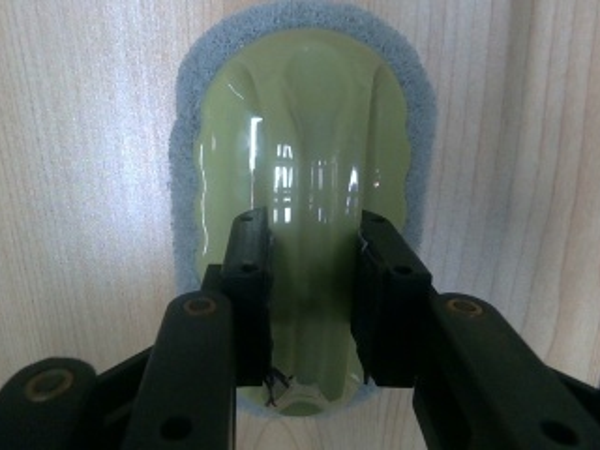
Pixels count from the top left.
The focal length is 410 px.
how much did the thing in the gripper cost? Can't tell from the photo.
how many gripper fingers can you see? There are two gripper fingers in view.
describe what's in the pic A black two-finger gripper is around a shiny green plastic handle with a grey-blue scrubbing pad under it, on a light wood-grain surface.
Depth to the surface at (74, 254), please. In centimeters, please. 14.9 cm
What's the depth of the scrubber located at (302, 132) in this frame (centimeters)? 8.8 cm
